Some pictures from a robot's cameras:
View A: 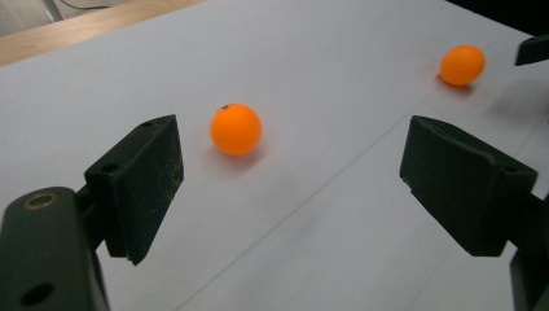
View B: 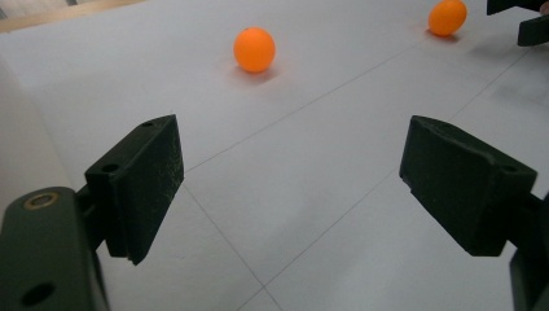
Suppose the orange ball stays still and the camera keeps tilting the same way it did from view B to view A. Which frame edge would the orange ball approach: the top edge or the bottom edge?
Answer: the bottom edge
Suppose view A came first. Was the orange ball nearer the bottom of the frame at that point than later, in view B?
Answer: yes
